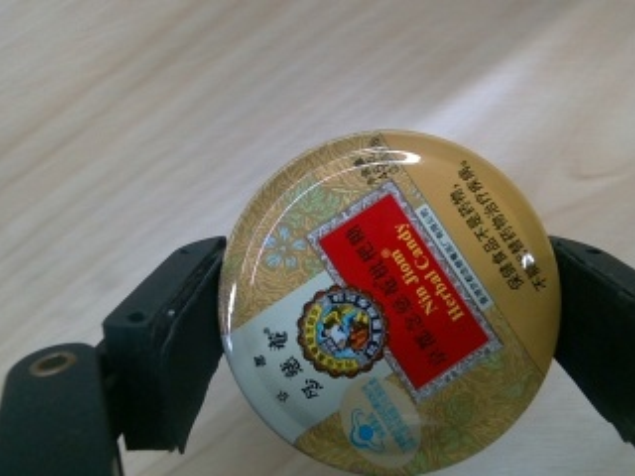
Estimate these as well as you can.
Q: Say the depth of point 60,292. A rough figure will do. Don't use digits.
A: Fifteen centimetres
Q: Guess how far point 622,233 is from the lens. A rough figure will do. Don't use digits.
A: Fourteen centimetres
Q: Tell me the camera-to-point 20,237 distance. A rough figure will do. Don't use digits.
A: Fifteen centimetres
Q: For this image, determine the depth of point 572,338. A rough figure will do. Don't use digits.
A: Eight centimetres
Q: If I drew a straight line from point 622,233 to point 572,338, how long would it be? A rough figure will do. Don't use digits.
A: Eight centimetres
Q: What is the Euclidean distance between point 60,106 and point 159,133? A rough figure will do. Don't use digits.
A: Four centimetres
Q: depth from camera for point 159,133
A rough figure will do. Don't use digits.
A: Fifteen centimetres
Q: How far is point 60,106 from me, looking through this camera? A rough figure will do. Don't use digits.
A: Sixteen centimetres
